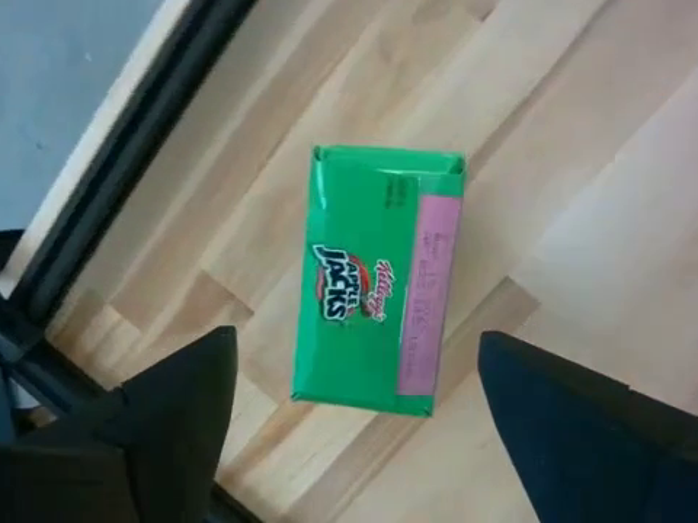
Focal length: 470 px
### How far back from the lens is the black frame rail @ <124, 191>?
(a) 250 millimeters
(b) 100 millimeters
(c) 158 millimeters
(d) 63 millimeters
(a)

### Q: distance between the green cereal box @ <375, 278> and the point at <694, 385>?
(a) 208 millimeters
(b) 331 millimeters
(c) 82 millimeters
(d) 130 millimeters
(a)

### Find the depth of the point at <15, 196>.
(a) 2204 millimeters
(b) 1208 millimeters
(b)

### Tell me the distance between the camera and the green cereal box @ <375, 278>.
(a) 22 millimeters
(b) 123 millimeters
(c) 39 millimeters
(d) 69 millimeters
(b)

